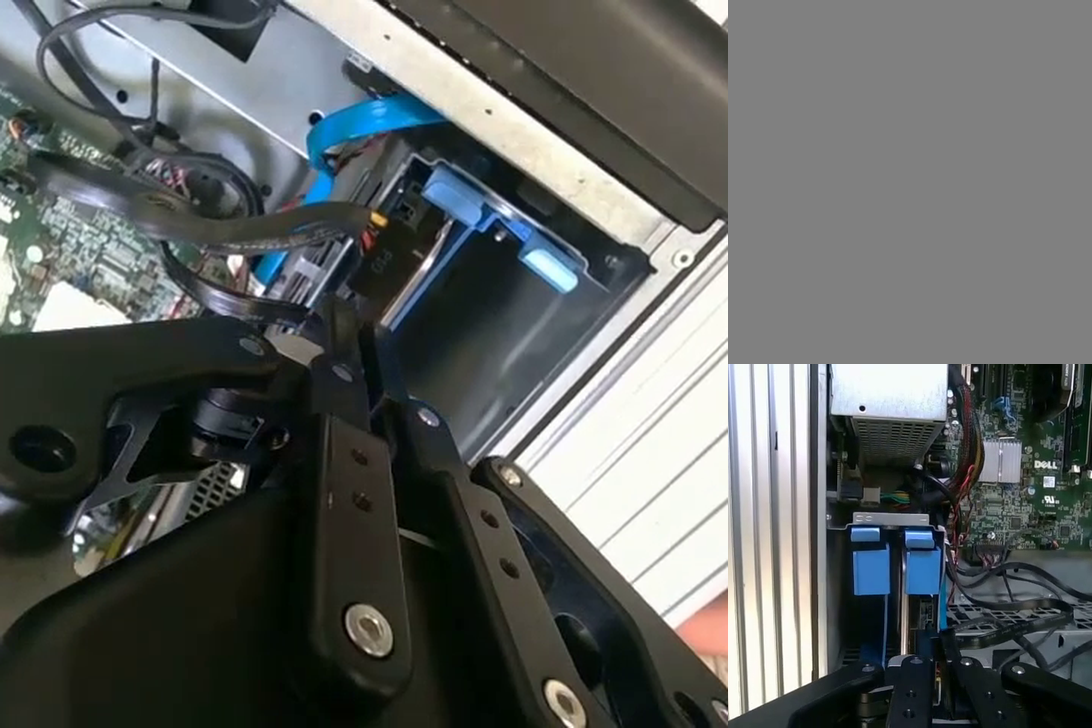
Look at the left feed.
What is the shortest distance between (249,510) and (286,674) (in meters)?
0.025

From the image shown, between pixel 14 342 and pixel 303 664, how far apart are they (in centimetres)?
5.8

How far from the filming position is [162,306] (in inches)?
12.54

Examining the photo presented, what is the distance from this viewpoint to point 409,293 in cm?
18.4

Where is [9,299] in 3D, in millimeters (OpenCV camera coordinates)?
(-194, -35, 316)

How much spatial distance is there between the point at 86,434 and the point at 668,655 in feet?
0.285

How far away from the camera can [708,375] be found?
0.343 meters

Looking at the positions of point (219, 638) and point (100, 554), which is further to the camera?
point (100, 554)

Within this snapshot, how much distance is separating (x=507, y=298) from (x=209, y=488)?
0.152 meters

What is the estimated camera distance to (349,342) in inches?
5.50

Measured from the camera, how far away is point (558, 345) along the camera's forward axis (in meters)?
0.184

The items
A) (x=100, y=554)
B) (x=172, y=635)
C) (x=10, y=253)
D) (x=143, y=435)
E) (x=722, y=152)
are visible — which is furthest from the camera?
(x=100, y=554)

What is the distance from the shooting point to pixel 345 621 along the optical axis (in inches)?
2.57

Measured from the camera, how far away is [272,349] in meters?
0.115

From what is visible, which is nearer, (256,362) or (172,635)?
(172,635)

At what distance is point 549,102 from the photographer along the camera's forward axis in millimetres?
139

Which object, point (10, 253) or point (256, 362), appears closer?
point (256, 362)

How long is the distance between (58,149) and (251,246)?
0.656 ft

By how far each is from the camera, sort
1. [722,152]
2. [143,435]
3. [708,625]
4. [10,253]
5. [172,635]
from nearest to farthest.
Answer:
[172,635] < [143,435] < [722,152] < [10,253] < [708,625]

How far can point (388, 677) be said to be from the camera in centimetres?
6.2

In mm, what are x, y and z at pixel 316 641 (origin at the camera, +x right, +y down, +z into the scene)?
(-5, 29, 62)

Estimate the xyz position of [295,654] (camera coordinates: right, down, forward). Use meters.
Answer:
(-0.007, 0.031, 0.064)

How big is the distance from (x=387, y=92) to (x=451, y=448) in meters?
0.100
